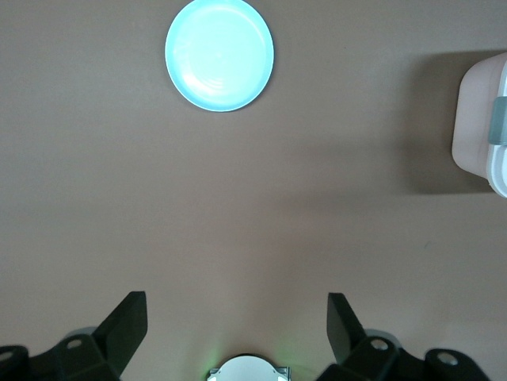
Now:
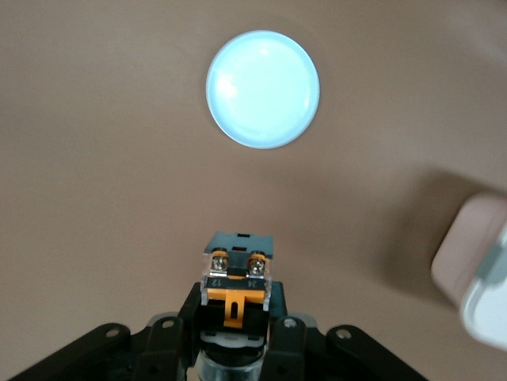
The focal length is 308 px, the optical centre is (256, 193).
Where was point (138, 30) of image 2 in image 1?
[92, 50]
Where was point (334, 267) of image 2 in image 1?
[356, 193]
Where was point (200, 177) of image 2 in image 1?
[199, 157]
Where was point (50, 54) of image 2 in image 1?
[33, 103]
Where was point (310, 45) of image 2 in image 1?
out of view
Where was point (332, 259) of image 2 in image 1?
[351, 185]
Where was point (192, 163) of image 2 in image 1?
[186, 147]
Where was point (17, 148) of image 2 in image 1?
[42, 195]
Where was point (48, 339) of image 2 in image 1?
hidden
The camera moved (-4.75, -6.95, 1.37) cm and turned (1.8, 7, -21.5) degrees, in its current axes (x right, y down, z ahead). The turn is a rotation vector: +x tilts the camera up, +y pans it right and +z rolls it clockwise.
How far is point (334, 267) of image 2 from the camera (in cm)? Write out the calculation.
In image 1: (356, 193)
Lens distortion: small
Corrected for the turn = (356, 193) rotated by (-1.8, -7, 21.5) degrees = (308, 231)
Shift in y = 231 − 267 = -36 px
Pixels from centre = 231 − 193 = 38 px
Depth = (focal length × move down − pixels from centre × move ahead) / shift = (308 × (-6.95) − 38 × 1.37) / (-36) = (-2140.6 − 52.06) / (-36) = -2192.66 / (-36) = 60.9 cm
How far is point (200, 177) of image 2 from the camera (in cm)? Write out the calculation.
In image 1: (199, 157)
Lens distortion: small
Corrected for the turn = (199, 157) rotated by (-1.8, -7, 21.5) degrees = (176, 140)
Shift in y = 140 − 177 = -37 px
Pixels from centre = 140 − 193 = -53 px
Depth = (focal length × move down − pixels from centre × move ahead) / shift = (308 × (-6.95) − (-53) × 1.37) / (-37) = (-2140.6 − (-72.61)) / (-37) = -2067.99 / (-37) = 55.9 cm
